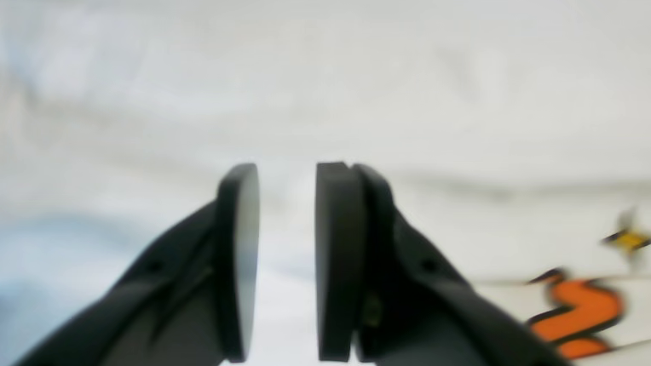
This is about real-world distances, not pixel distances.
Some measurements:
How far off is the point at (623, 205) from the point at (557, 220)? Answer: 0.040 meters
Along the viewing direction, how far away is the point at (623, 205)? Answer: 0.240 meters
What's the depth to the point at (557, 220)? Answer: 0.229 meters
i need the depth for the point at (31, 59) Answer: 0.181 meters
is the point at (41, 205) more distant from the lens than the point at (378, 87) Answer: no
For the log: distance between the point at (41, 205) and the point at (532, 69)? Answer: 0.230 meters
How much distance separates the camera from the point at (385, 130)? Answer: 0.214 meters
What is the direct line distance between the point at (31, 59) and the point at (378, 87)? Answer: 0.145 meters
